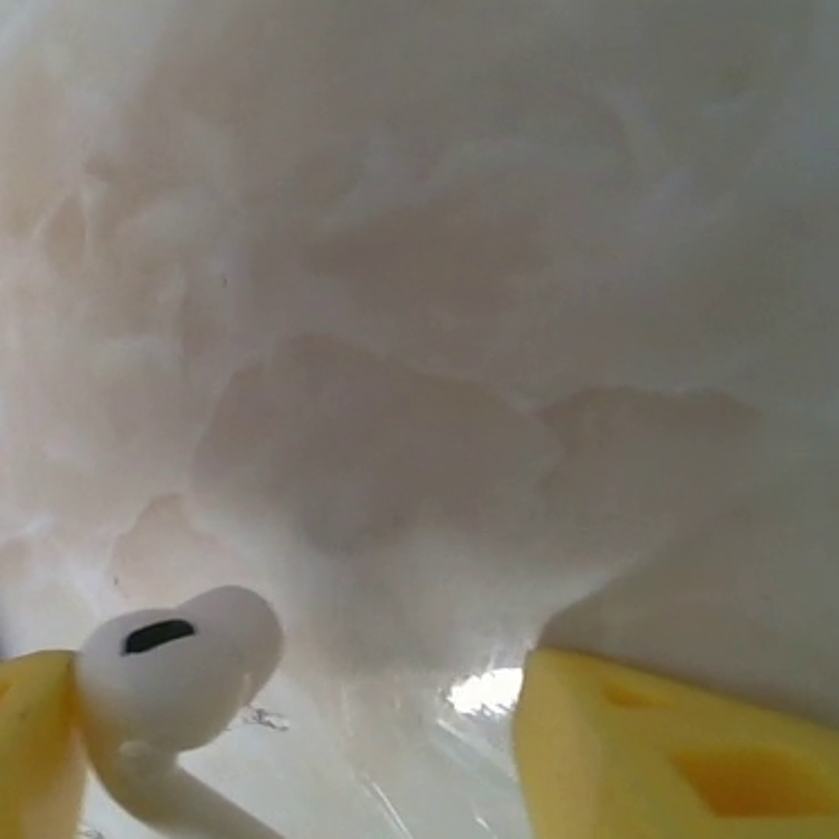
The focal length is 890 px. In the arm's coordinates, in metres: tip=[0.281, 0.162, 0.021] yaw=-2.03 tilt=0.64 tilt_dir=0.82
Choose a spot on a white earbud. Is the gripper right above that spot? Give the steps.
White earbud: pixel (172, 678)
Going straight down, the gripper lands at: (371, 637)
Offset right in the picture ≈ -0.008 m
Offset up in the picture ≈ 0.006 m (measured parallel to the ground, though from here the point appears below the landing spot)
Picture right, in the arm's axes = (cos(yaw), sin(yaw)) = (cos(-2.03), sin(-2.03)) = (-0.443, -0.896)
Picture up, in the arm's axes = (-sin(yaw), cos(yaw)) = (0.896, -0.443)
Move = offset right · picture right + offset up · picture up = -0.008 · (-0.443, -0.896) + 0.006 · (0.896, -0.443) = (0.009, 0.005) m
Goal = tip + move = (0.281, 0.162) + (0.009, 0.005) = (0.290, 0.167) m
Distance to move = √(0.009² + 0.005²) = 0.010 m
Lined up (within 0.02 m)? 0.010 < 0.02, so yes
